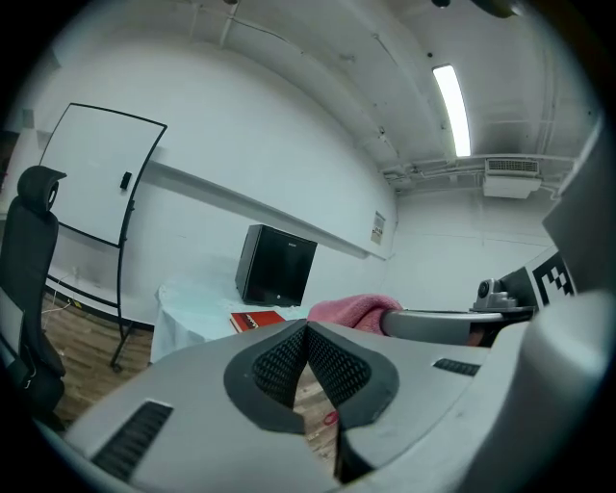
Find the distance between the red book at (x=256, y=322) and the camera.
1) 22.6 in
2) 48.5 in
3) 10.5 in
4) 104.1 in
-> 1
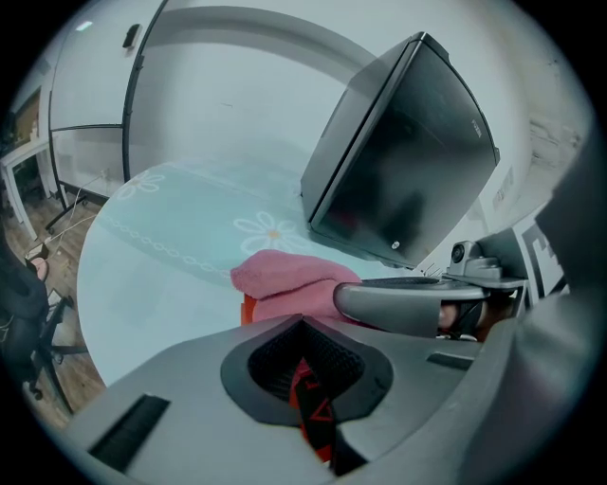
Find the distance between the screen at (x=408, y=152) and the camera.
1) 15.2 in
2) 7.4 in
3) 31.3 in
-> 2
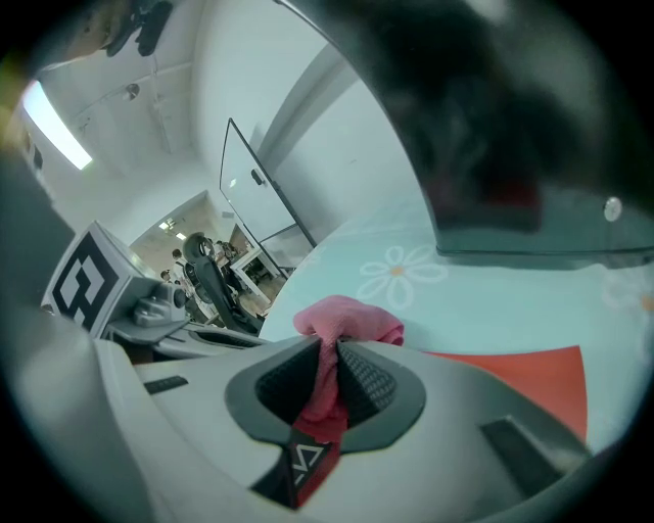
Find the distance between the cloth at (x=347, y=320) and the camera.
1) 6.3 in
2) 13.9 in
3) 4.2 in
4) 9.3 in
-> 3
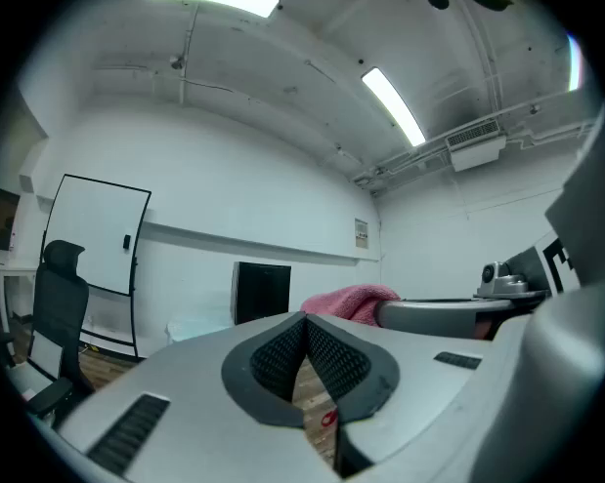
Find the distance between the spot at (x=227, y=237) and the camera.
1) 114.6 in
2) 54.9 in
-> 2
